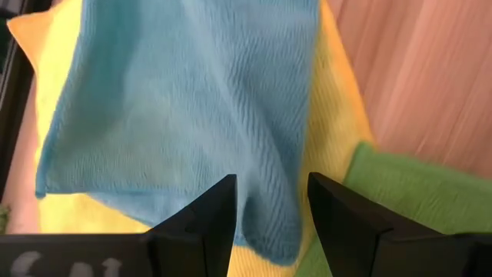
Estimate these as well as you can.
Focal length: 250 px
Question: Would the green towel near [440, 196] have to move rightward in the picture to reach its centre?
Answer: No.

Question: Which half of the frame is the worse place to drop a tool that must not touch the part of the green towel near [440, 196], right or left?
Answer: Right.

